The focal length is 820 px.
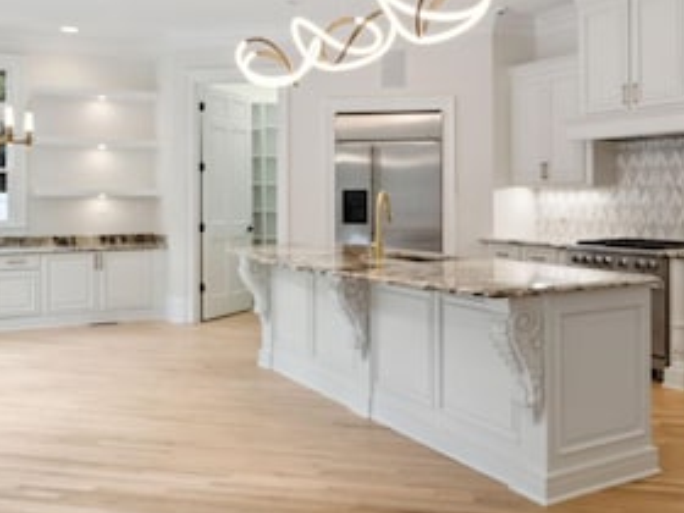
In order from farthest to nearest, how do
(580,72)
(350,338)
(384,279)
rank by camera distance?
(580,72) → (350,338) → (384,279)

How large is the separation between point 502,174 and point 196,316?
3270 mm

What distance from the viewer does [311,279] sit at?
533cm

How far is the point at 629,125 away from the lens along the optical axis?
5.50m

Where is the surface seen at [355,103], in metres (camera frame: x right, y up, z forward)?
(0.14, 1.41, 7.51)

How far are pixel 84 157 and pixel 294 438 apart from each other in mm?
5121

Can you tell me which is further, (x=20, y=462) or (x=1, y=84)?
(x=1, y=84)

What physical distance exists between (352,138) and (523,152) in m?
1.59

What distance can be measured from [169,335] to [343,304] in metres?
3.19

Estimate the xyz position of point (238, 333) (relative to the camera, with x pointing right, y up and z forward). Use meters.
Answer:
(-0.91, -0.68, 7.54)

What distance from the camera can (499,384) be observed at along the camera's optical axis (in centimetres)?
357

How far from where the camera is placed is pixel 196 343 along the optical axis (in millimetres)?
7088

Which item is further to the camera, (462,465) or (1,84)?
(1,84)

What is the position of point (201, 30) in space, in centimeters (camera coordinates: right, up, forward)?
(-132, 216, 785)

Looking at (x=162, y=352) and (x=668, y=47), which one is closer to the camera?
(x=668, y=47)

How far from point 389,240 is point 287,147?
1.30 meters

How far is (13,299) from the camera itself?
25.7ft

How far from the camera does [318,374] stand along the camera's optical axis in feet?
17.2

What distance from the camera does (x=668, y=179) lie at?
5.84 metres

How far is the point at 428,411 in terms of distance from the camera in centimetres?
408

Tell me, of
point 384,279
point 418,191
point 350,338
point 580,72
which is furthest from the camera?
point 418,191

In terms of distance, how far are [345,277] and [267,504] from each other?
127 cm

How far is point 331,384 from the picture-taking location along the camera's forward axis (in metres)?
5.08
